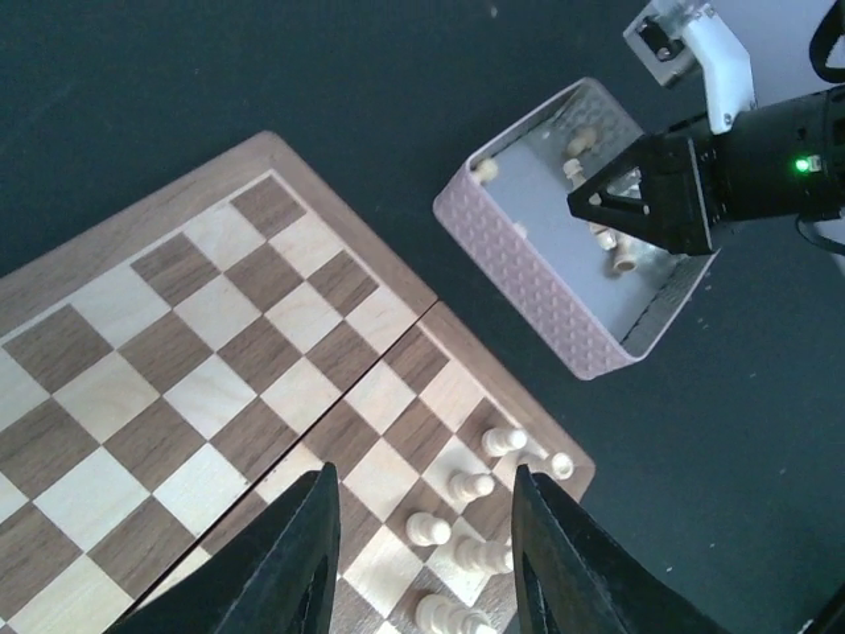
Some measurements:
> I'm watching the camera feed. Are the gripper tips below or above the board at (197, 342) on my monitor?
below
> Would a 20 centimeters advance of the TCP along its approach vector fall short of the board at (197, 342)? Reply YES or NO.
NO
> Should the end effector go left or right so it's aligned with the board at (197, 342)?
left
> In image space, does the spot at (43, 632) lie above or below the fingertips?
below
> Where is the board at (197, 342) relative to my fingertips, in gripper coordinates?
11.2 centimeters to the left, 4.6 centimeters down, 14.6 centimeters forward
